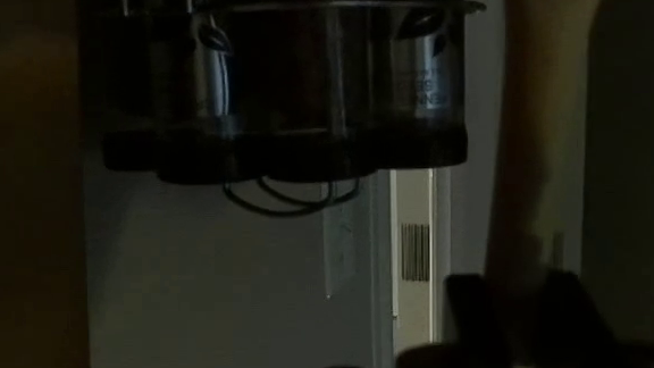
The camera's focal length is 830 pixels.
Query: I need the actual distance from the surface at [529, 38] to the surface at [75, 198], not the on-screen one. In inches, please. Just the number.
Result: 5.0
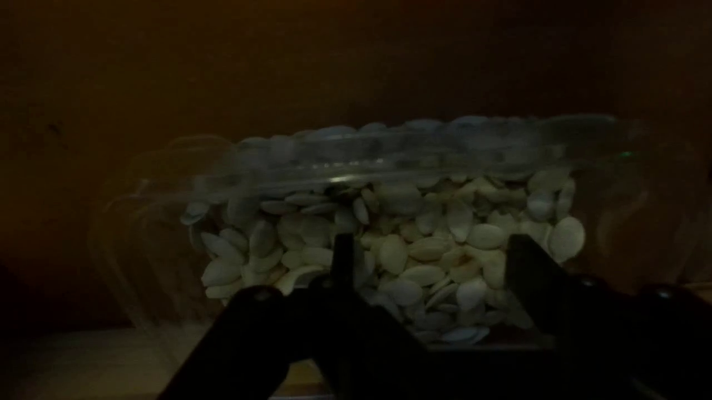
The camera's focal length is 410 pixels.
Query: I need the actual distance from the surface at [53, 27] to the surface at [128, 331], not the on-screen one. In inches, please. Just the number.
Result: 6.8
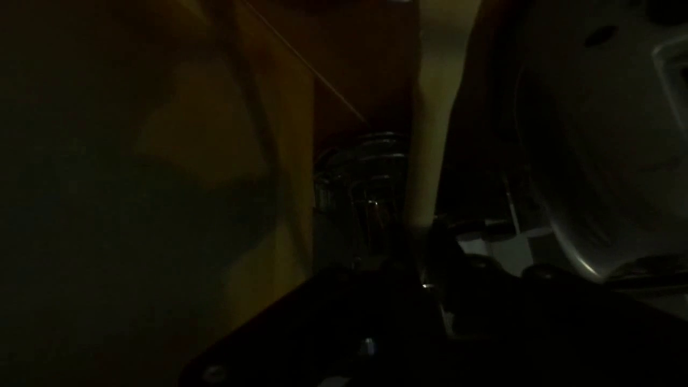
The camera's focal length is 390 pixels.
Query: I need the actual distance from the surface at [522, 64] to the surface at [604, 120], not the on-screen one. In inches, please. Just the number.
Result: 2.6
